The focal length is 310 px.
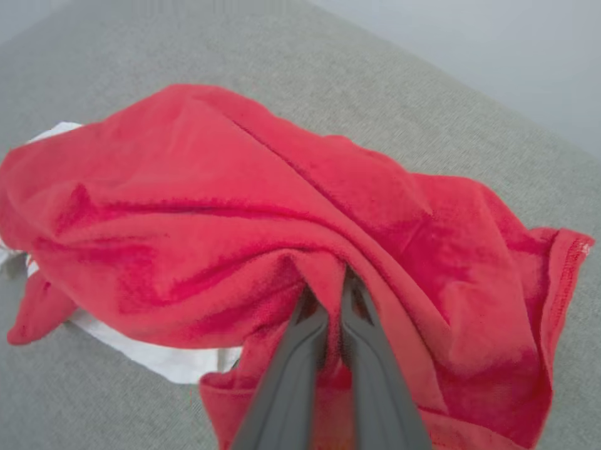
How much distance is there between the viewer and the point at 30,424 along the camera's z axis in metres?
0.181

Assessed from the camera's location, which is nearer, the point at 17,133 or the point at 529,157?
the point at 529,157

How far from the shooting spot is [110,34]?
32.6cm

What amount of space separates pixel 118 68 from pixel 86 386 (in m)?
0.270

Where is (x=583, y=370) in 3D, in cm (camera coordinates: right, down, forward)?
(16.5, 8.6, 16.0)

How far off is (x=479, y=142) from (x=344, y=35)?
17.4 cm

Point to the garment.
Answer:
(231, 206)

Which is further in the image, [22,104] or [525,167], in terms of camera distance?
[22,104]

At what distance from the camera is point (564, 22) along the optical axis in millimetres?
286

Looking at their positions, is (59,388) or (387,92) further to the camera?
(387,92)

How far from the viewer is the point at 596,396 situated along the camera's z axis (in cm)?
15.4

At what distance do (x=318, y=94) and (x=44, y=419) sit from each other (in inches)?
11.31

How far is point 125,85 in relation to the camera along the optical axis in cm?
28.5

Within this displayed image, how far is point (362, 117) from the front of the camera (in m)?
0.249

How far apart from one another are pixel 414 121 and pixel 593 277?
0.170 m

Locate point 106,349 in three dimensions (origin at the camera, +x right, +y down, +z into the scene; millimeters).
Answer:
(-114, 73, 189)

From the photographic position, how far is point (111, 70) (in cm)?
29.8

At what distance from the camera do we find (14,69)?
0.318 meters
